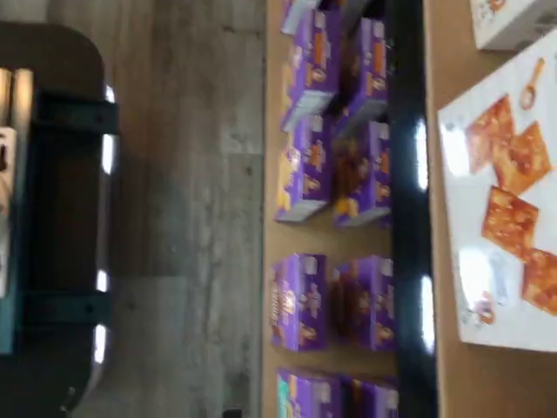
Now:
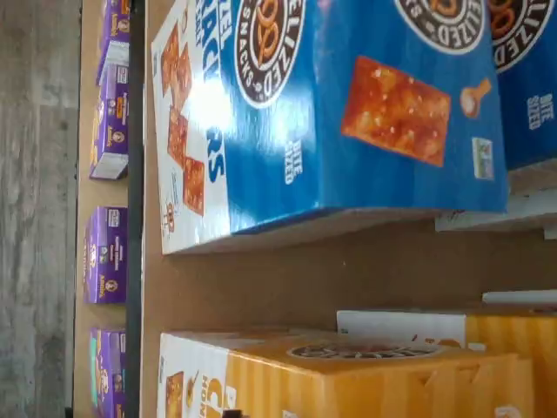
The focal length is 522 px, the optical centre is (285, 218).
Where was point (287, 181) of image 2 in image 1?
out of view
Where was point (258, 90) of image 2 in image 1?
out of view
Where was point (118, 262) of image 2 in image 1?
[317, 310]
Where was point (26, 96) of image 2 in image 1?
[216, 144]
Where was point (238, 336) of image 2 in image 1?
out of view
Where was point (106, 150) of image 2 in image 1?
[302, 197]
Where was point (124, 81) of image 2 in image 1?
[318, 130]
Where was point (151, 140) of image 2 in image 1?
[442, 215]
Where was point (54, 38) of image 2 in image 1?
[239, 89]
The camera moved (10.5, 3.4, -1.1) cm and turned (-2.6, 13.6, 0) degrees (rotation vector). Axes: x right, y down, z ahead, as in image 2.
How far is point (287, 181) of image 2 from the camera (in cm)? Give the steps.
Match in image 1: out of view, so can't triangulate
Depth by eye: about 16.7 cm
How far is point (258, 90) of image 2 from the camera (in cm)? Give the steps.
Match in image 1: out of view, so can't triangulate
Depth by eye: about 19.1 cm
